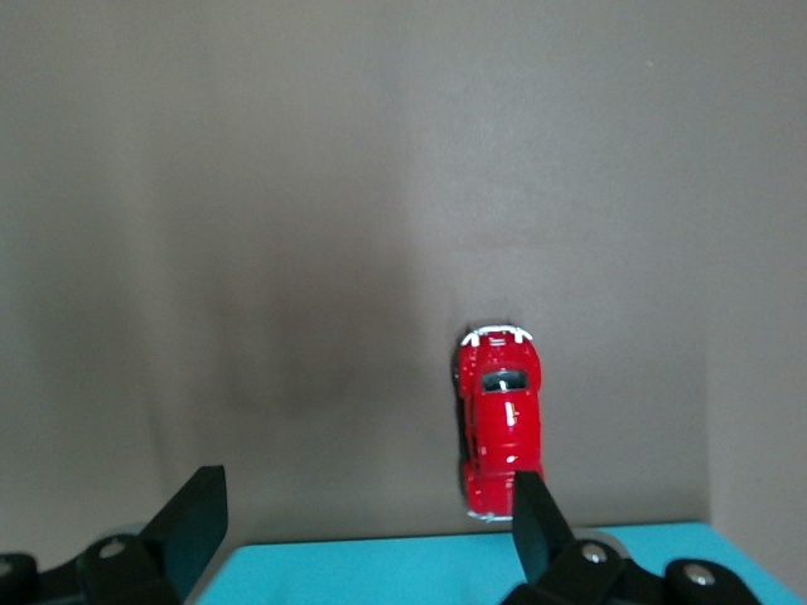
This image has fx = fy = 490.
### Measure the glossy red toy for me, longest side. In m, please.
0.106 m

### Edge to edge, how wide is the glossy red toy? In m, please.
0.040 m

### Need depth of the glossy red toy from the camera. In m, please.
0.257 m

